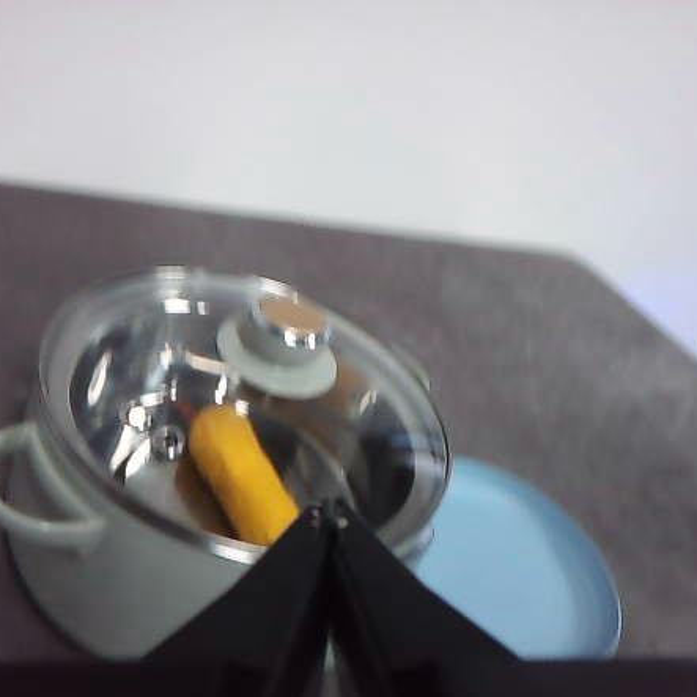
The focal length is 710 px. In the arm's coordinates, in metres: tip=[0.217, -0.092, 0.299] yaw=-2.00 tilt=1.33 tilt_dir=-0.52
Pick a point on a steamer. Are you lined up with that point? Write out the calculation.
Steamer: pixel (129, 551)
Spot straight below the gripper: below the picture
Error right in the picture ≈ -0.033 m
Error up in the picture ≈ 0.126 m
Picture right, in the arm's axes = (cos(yaw), sin(yaw)) = (cos(-2.00), sin(-2.00)) = (-0.416, -0.909)
Picture up, in the arm's axes = (-sin(yaw), cos(yaw)) = (0.909, -0.416)
Move = error right × picture right + error up × picture up = -0.033 × (-0.416, -0.909) + 0.126 × (0.909, -0.416) = (0.128, -0.022) m
New position = tip + move = (0.217, -0.092) + (0.128, -0.022) = (0.345, -0.114) m
Distance to move = √(0.128² + (-0.022)²) = 0.130 m
Lined up (within 0.02 m)? 0.130 ≥ 0.02, so no
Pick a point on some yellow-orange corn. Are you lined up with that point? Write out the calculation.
Yellow-orange corn: pixel (241, 474)
Spot straight below the gripper: below the picture
Error right in the picture ≈ 0.017 m
Error up in the picture ≈ 0.225 m
Picture right, in the arm's axes = (cos(yaw), sin(yaw)) = (cos(-2.00), sin(-2.00)) = (-0.416, -0.909)
Picture up, in the arm's axes = (-sin(yaw), cos(yaw)) = (0.909, -0.416)
Move = error right × picture right + error up × picture up = 0.017 × (-0.416, -0.909) + 0.225 × (0.909, -0.416) = (0.197, -0.109) m
New position = tip + move = (0.217, -0.092) + (0.197, -0.109) = (0.414, -0.201) m
Distance to move = √(0.197² + (-0.109)²) = 0.225 m
Lined up (within 0.02 m)? 0.225 ≥ 0.02, so no
